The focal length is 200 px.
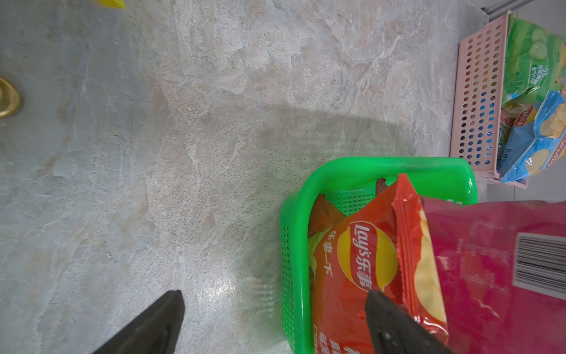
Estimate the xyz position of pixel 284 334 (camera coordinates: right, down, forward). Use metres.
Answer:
(0.012, 0.193, 0.273)

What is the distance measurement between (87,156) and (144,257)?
0.10 meters

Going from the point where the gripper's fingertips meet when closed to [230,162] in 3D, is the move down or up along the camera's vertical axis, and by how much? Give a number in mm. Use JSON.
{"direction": "up", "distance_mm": 76}

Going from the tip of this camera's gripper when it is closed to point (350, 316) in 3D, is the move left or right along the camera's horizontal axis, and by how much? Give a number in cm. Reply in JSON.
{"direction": "right", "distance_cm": 5.2}

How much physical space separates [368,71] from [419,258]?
328 millimetres

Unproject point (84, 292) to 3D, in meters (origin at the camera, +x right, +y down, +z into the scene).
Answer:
(-0.170, 0.089, 0.175)

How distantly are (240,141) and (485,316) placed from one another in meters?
0.25

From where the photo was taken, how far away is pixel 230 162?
0.23m

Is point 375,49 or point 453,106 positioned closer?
point 375,49

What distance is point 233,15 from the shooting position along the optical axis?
0.23m

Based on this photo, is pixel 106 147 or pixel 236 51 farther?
pixel 236 51

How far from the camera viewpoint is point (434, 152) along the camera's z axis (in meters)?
0.46

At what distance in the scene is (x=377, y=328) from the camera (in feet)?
0.28

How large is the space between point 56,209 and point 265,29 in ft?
0.92

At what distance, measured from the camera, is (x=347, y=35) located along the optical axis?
315 mm

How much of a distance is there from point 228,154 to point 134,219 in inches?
4.39

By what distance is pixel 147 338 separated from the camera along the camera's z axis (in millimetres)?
72

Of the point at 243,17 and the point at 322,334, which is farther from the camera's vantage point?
the point at 243,17

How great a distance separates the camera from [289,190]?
27.2 cm

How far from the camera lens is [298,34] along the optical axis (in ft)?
0.89

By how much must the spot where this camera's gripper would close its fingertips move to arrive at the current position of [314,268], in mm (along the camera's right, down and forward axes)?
(34, 18, 77)

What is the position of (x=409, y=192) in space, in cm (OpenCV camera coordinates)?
(8.4, 0.4, 12.3)

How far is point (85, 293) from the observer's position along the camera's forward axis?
17.6 cm

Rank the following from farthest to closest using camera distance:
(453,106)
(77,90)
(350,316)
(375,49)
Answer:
(453,106) > (375,49) > (77,90) > (350,316)

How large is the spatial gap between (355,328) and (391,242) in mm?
60

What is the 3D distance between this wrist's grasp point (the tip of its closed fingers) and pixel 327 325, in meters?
0.09

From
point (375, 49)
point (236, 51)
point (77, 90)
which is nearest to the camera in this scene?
point (77, 90)
